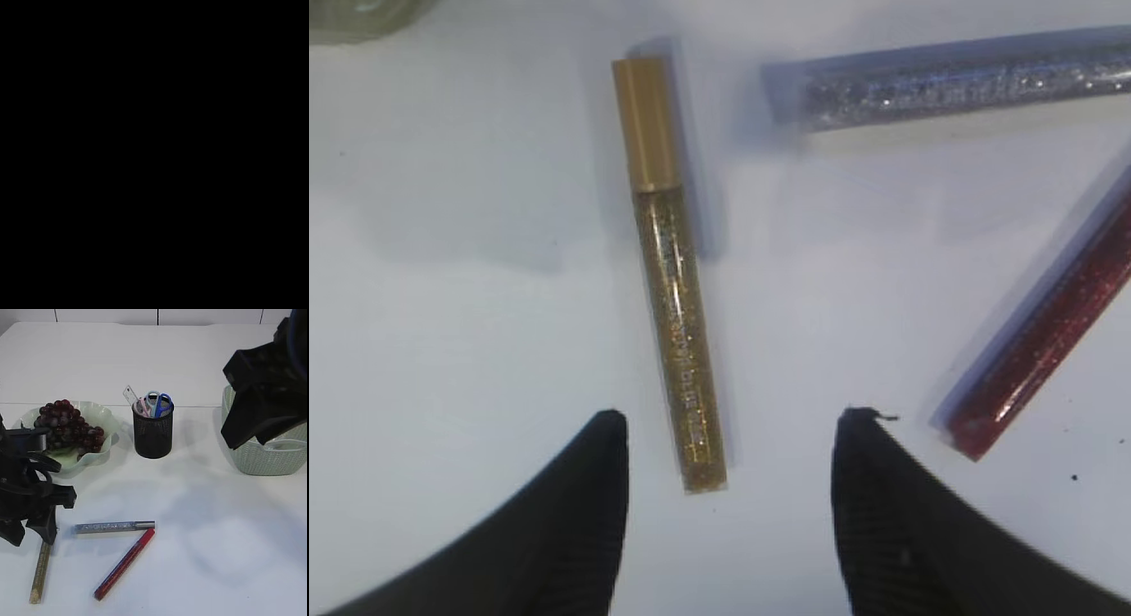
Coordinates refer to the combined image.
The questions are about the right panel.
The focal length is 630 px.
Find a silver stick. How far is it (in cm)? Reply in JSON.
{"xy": [952, 87], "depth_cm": 16.4}
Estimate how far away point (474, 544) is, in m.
0.075
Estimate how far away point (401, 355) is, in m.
0.182
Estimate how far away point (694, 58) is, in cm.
16.3
